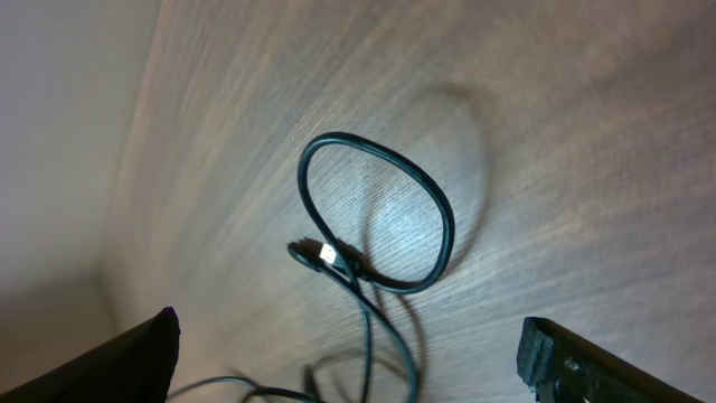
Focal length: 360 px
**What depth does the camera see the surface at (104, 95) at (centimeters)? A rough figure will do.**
45 cm

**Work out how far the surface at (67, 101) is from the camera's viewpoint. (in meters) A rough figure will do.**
0.43 m

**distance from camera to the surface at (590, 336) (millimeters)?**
158 mm

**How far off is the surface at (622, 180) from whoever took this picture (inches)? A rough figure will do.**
6 in

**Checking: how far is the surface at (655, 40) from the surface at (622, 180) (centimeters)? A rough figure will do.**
5 cm

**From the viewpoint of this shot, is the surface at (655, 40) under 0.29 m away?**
Yes

